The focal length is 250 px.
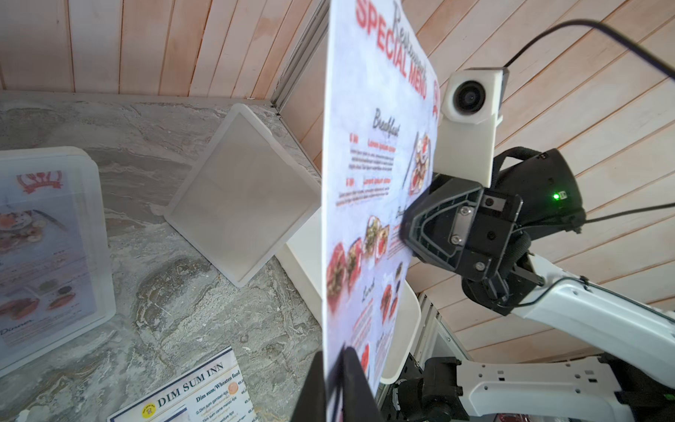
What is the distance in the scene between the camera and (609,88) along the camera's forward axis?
18.57 inches

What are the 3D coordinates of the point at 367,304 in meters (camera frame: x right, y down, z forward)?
(0.014, 0.040, 0.114)

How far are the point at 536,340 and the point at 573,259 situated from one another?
0.225m

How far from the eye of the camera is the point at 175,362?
31.4 centimetres

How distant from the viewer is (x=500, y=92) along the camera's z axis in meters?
0.169

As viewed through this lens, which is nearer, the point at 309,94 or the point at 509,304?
the point at 509,304

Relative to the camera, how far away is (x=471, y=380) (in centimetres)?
40.2

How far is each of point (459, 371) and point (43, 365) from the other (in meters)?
0.549

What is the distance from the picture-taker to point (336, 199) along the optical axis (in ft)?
0.237

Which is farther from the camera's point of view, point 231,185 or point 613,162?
point 613,162

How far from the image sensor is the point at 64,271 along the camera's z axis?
216 mm

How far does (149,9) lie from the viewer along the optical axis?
411 mm

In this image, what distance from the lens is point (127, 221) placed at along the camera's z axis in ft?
1.179

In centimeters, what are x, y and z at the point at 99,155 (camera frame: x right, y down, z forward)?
(-36.2, -7.9, 37.9)

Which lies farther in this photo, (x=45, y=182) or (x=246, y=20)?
(x=246, y=20)

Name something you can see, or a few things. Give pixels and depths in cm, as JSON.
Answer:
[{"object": "empty holder", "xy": [240, 189], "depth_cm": 34.4}]

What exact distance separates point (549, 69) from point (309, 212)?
0.548 metres

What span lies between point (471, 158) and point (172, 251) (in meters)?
0.409
